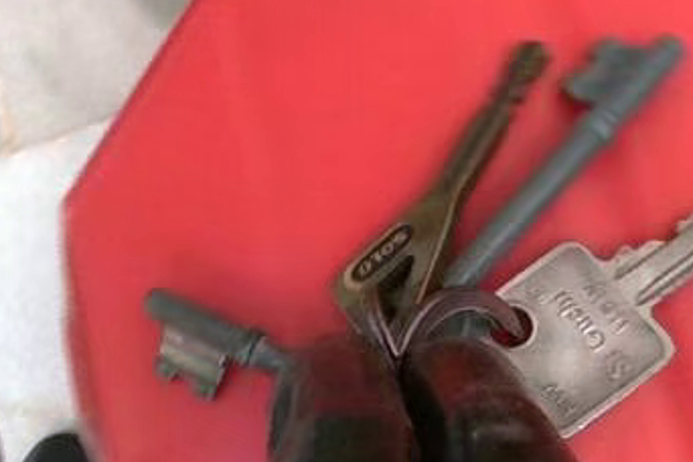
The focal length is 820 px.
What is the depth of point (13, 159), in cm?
65.0
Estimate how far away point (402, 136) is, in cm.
13.2
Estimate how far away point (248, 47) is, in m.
0.14
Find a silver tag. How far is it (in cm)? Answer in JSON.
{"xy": [592, 349], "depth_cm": 11.4}
